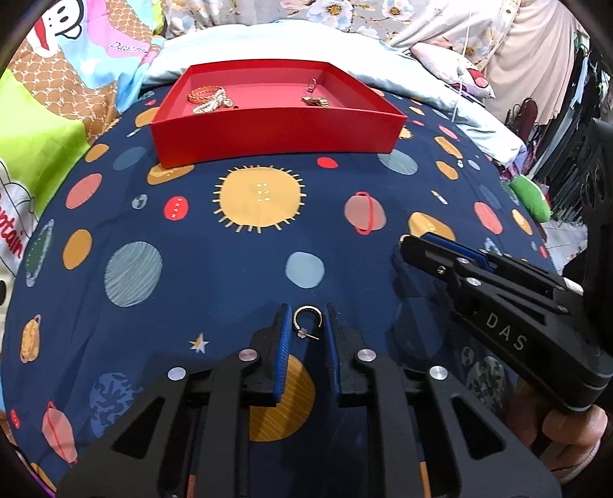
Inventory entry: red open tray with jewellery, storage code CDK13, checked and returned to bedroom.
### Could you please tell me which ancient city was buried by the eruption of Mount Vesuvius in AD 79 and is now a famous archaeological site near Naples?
Pompeii was buried by that eruption, as was nearby Herculaneum.

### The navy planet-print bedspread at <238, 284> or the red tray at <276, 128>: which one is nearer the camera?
the navy planet-print bedspread

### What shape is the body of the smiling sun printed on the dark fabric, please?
Round, with short rays

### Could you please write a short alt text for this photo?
A black gripper reaches toward a small metal ring on a navy planet-print cloth, with a red tray behind it.

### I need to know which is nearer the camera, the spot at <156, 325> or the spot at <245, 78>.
the spot at <156, 325>

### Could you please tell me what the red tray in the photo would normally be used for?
It is normally used for holding or carrying small items together.

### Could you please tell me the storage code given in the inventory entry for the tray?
The storage code is CDK13.

